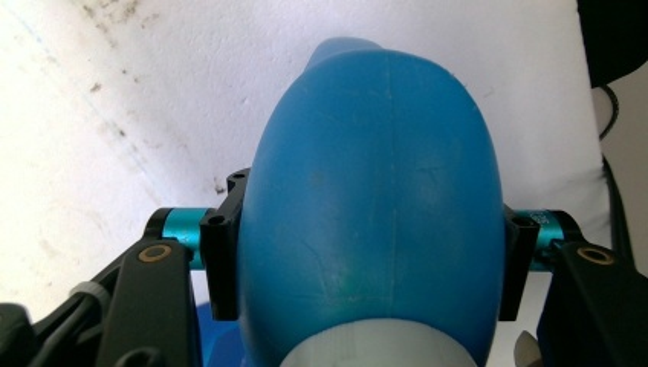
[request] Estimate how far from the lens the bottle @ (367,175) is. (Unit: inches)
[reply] 2.7
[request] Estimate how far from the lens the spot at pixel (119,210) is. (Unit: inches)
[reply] 9.9
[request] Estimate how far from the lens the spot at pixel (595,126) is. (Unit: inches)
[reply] 8.9
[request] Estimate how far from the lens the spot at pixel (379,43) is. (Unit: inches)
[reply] 8.1
